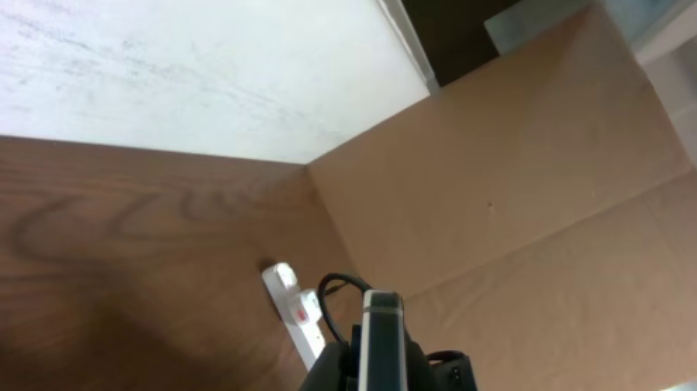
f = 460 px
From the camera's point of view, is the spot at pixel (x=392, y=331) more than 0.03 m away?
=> yes
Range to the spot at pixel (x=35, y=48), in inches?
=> 13.9 in
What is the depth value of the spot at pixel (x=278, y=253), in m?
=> 0.820 m
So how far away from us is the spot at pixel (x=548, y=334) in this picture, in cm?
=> 99.2 cm
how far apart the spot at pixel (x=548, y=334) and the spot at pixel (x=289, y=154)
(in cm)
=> 70.2 cm
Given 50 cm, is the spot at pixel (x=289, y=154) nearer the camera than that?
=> no
